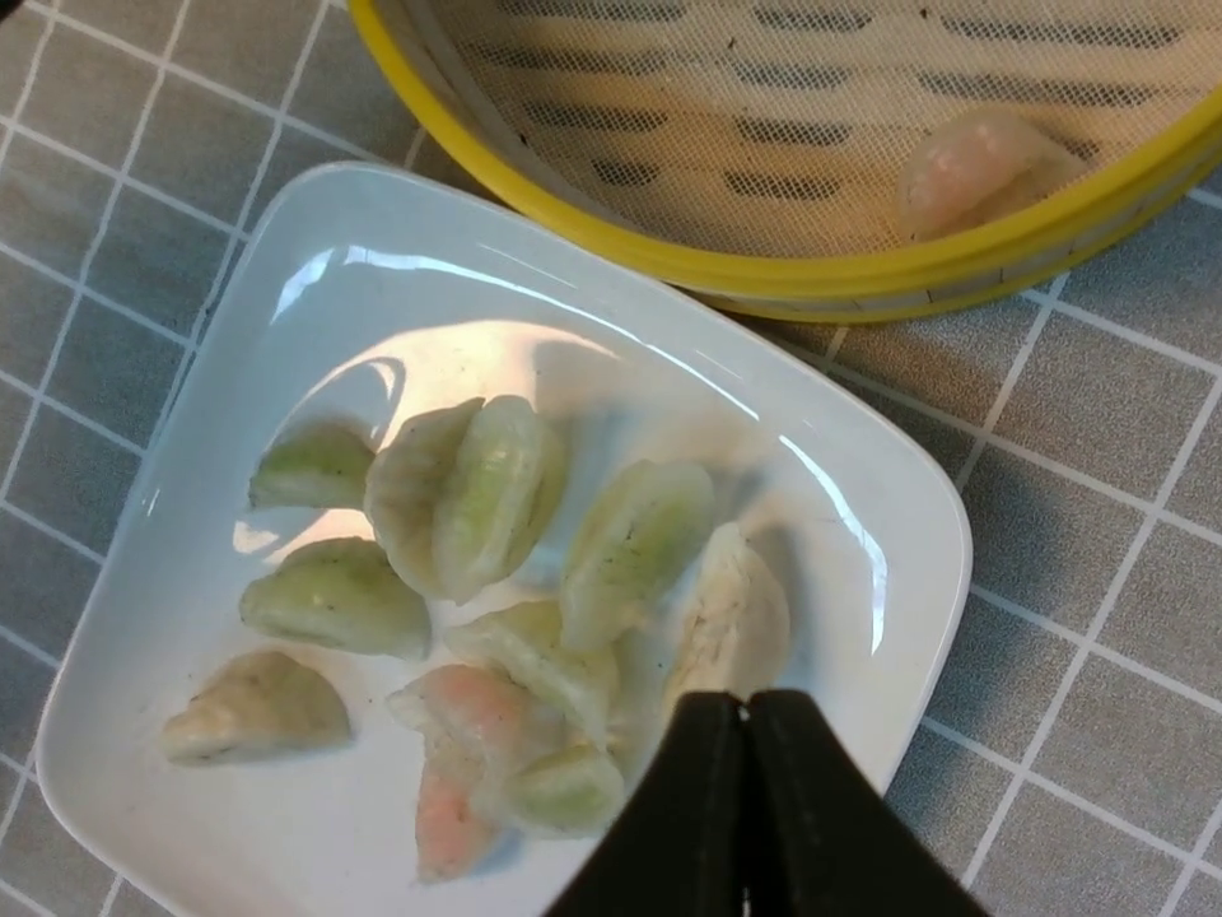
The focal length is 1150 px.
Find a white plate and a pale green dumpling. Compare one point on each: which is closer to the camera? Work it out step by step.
White plate: pixel (410, 303), depth ~ 36.1 cm
Pale green dumpling: pixel (648, 520), depth ~ 31.5 cm
Compare the depths: 31.5 < 36.1
Answer: pale green dumpling
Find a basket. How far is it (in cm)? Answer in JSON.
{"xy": [694, 129], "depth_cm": 31.7}
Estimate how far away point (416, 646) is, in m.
0.356
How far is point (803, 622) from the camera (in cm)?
32.9
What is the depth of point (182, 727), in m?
0.354
